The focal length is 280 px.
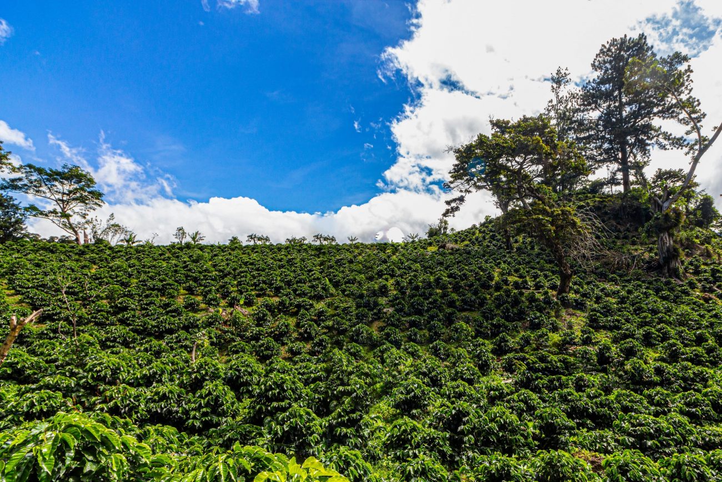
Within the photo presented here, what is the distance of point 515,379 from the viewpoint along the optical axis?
39.1 feet

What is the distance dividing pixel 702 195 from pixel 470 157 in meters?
37.7

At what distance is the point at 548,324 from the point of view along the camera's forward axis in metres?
17.7

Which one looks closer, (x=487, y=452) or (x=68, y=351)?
(x=487, y=452)

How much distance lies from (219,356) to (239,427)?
28.7 ft

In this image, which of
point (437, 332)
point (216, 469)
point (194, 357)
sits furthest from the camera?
point (437, 332)

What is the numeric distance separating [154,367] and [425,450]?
9.94 meters

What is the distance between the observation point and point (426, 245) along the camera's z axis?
39.5m

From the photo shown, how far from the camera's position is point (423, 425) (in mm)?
8977

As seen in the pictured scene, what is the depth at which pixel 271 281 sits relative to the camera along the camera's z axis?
85.8ft

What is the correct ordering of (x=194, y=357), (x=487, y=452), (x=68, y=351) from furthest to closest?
1. (x=194, y=357)
2. (x=68, y=351)
3. (x=487, y=452)

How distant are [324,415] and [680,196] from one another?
34.1m

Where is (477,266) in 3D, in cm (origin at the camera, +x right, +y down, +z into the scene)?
(1174, 251, 2819)

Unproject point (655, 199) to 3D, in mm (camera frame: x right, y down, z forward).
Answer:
(27192, -3800, 25953)

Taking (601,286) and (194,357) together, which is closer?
(194,357)

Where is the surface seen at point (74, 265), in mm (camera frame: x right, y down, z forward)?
(-25694, 2189, 25141)

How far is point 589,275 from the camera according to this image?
25406 millimetres

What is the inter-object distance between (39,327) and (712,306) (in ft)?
134

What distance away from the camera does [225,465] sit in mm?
3365

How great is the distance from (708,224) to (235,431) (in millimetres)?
56441

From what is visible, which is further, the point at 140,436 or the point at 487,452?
the point at 487,452

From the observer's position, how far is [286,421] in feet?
28.1

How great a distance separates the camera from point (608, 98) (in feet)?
129
